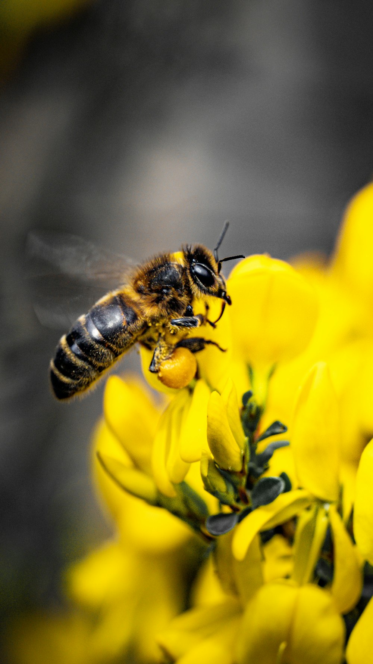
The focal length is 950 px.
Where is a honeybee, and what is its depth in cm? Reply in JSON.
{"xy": [141, 317], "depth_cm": 6.3}
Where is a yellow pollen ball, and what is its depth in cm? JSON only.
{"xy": [178, 369], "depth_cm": 5.7}
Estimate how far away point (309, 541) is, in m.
0.053
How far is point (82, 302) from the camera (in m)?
0.069
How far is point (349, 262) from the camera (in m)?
0.076
